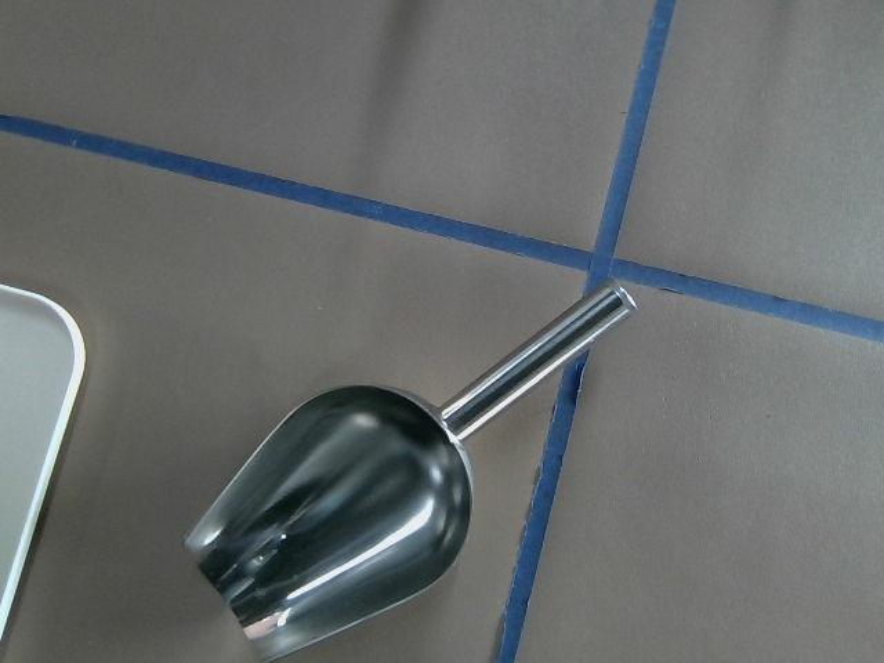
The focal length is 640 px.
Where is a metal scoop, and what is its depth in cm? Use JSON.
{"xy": [341, 518], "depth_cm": 29.1}
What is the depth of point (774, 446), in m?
0.310
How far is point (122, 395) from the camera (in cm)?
32.9
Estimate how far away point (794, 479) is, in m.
0.308
